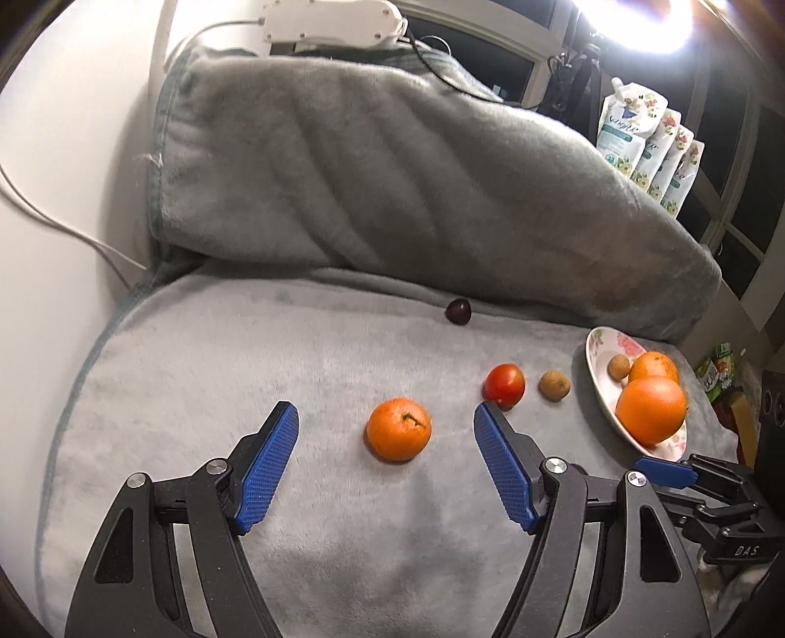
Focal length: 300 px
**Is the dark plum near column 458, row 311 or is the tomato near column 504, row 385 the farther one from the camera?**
The dark plum

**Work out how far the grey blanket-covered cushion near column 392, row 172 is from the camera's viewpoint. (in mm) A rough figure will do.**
206 millimeters

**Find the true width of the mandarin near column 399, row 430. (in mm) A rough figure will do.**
40 millimeters

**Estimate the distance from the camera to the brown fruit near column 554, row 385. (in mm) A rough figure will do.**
222 millimeters

